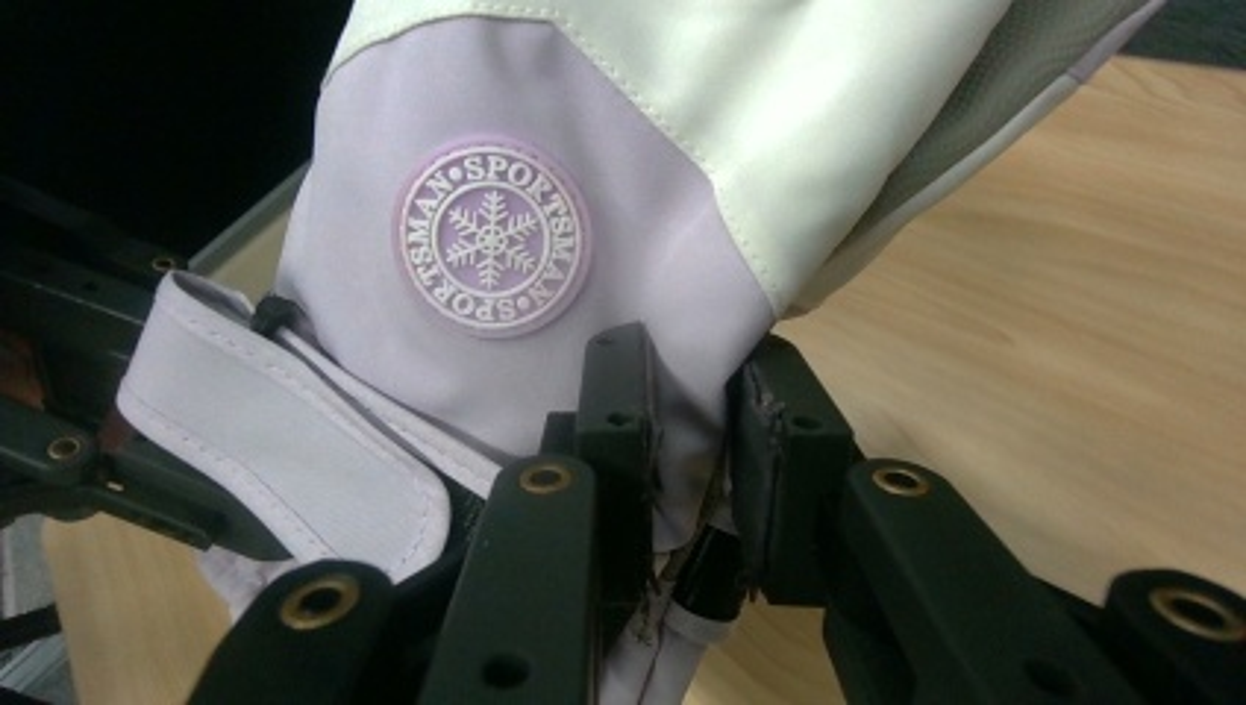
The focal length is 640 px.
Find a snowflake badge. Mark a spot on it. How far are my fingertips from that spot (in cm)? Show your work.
Where the fingertips would meet: at (672, 401), depth ≈ 11.2 cm
Snowflake badge: at (489, 239), depth ≈ 9.4 cm
Ahead = object depth − fingertip depth = 9.4 − 11.2 = -1.8 cm
Right of the fingertips ≈ -2.8 cm
Down from the fingertips ≈ -2.5 cm
Total distance = √(ahead² + right² + down²) = √((-1.8)² + (-2.8)² + (-2.5)²) = 4.2 cm
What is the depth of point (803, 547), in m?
0.080
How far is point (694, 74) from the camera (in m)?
0.091
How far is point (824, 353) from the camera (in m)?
0.294
